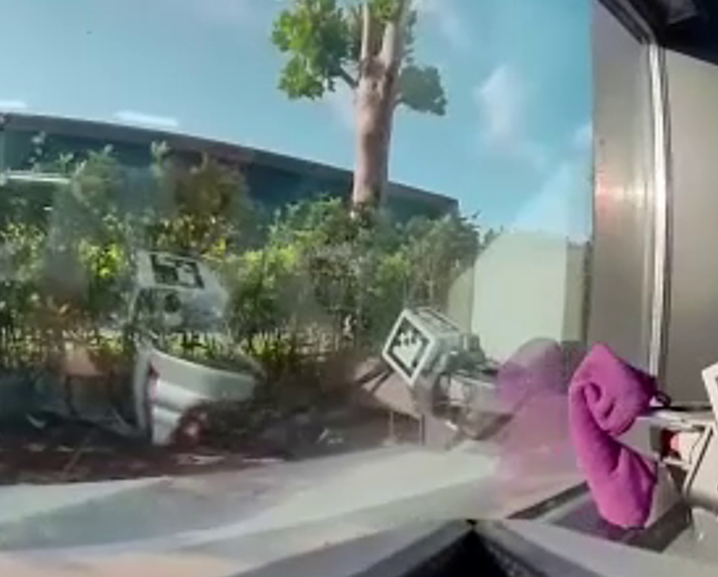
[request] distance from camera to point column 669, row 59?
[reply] Looks like 15 inches.
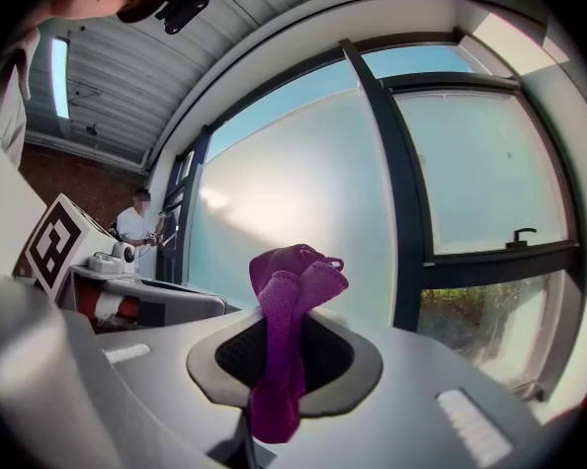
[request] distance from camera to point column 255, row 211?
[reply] Looks like 33 inches.
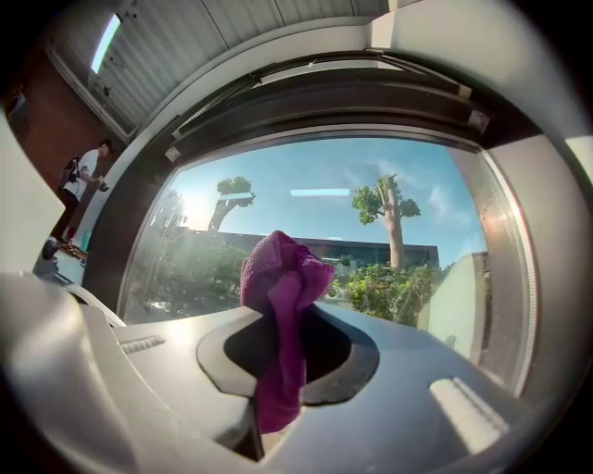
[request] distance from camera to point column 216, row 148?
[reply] Looks like 12 inches.
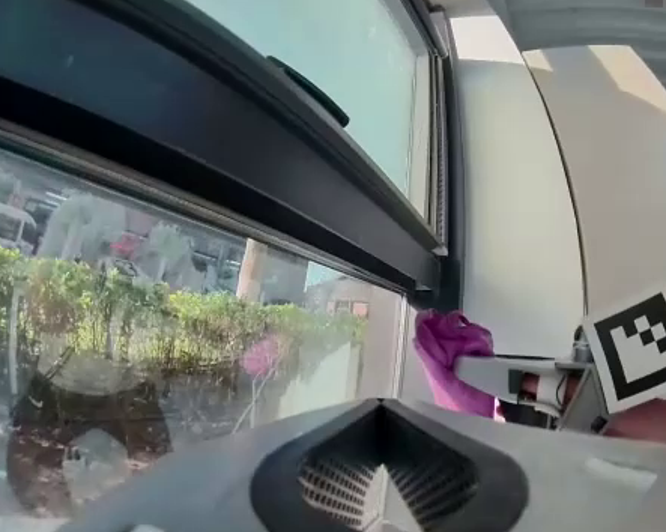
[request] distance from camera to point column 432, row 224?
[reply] Looks like 18 inches.
